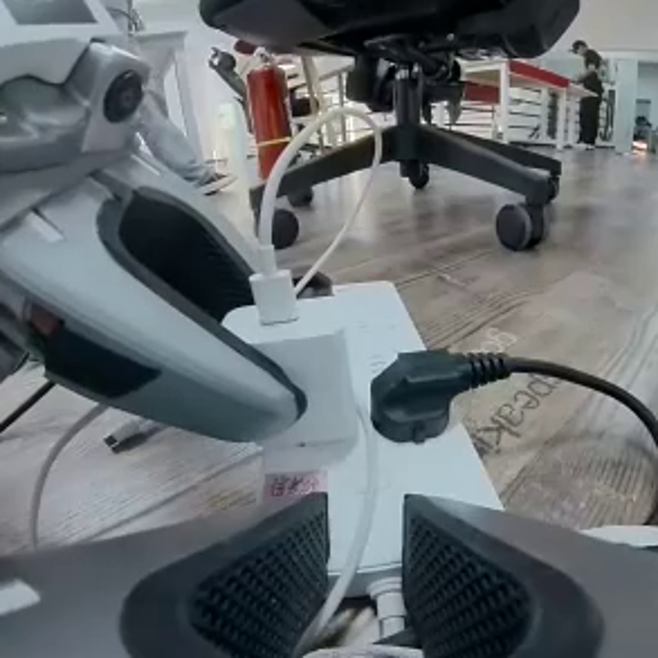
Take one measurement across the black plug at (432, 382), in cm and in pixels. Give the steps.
Real size ≈ 4.7 cm
Edge pixels: (377, 431), (464, 356)
Size in the image = √((464 − 377)² + (431 − 356)²) = 115 px
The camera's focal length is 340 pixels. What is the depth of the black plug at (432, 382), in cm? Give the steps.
Depth = focal length × real size / size in the image = 340 × 4.7 / 115 = 13.9 cm
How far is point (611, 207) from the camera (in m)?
0.646
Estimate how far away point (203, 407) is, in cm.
8.9
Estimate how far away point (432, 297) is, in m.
0.319
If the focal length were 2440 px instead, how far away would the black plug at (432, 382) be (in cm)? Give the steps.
Depth = focal length × real size / size in the image = 2440 × 4.7 / 115 = 99.7 cm
